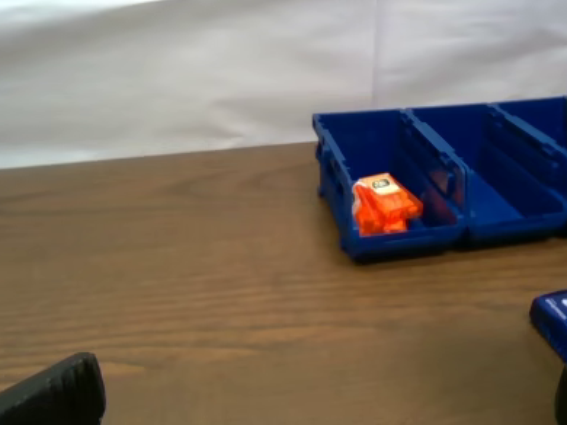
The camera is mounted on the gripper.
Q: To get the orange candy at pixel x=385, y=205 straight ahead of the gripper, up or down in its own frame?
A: Down.
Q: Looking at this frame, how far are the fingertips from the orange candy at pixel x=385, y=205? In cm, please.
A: Approx. 32.0 cm.
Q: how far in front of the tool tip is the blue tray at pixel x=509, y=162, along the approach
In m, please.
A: Approx. 0.393 m.
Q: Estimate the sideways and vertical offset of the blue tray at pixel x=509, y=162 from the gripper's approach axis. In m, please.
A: Right by 0.168 m, down by 0.093 m.
